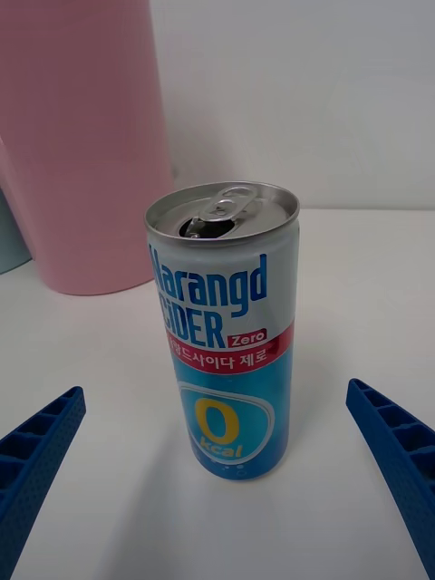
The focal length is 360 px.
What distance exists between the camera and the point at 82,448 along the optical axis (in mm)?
195

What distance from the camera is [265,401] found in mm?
141

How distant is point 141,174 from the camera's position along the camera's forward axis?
285 millimetres

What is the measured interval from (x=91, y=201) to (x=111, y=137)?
50 millimetres

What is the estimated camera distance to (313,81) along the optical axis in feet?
1.214

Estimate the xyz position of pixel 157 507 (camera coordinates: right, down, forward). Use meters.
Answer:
(-0.026, 0.101, 0.165)

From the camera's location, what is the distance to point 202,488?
0.171 metres

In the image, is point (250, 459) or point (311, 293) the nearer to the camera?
point (250, 459)

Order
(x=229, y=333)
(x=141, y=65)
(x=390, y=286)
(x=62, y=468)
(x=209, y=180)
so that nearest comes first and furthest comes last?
(x=229, y=333) < (x=62, y=468) < (x=141, y=65) < (x=390, y=286) < (x=209, y=180)

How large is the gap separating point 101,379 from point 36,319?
105 mm

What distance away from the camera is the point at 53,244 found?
0.296 meters

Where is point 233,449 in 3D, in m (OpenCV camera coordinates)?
(0.009, 0.069, 0.155)

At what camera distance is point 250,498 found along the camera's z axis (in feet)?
0.542

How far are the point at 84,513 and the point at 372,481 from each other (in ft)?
0.449

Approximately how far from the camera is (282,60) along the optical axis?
0.365 meters

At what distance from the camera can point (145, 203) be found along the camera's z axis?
0.298 metres

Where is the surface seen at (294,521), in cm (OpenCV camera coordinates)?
(3.6, 10.1, 15.5)

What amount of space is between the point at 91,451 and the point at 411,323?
229mm

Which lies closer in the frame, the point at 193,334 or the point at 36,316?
the point at 193,334

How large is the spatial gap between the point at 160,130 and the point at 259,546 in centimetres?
28.9

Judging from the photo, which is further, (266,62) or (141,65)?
(266,62)

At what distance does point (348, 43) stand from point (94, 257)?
0.321 m

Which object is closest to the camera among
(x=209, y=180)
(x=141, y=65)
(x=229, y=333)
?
(x=229, y=333)
